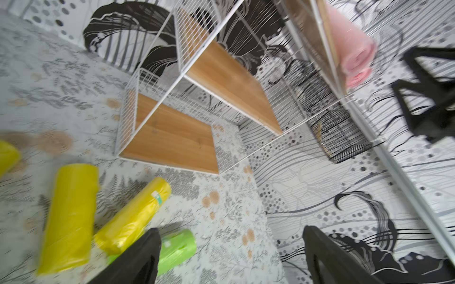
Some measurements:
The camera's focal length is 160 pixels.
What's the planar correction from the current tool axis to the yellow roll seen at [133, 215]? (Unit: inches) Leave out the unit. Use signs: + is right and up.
[-6.4, -5.4]
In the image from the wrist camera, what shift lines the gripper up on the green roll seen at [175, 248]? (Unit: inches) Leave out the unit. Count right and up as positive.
[-4.0, -8.2]
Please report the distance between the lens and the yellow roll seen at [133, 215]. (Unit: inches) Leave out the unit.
10.6
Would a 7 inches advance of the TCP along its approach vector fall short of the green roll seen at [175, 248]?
nope
